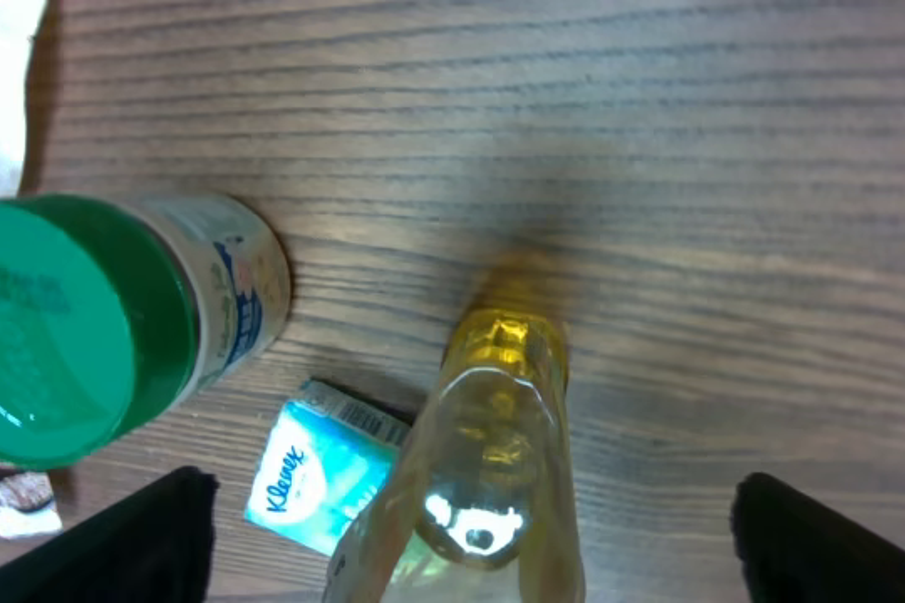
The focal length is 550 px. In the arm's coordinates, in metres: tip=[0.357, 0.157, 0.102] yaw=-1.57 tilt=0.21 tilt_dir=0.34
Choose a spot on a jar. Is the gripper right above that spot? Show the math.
Jar: at (126, 292)
Spot straight below the gripper: (510, 327)
Error right in the picture ≈ -0.087 m
Error up in the picture ≈ 0.028 m
Picture right, in the arm's axes = (cos(yaw), sin(yaw)) = (cos(-1.57), sin(-1.57)) = (0.001, -1.000)
Picture up, in the arm's axes = (-sin(yaw), cos(yaw)) = (1.000, 0.001)
Move = error right · picture right + error up · picture up = -0.087 · (0.001, -1.000) + 0.028 · (1.000, 0.001) = (0.028, 0.087) m
New position = tip + move = (0.357, 0.157) + (0.028, 0.087) = (0.385, 0.244) m
Length of the move = √(0.028² + 0.087²) = 0.091 m
Lined up (within 0.02 m)? 0.091 ≥ 0.02, so no
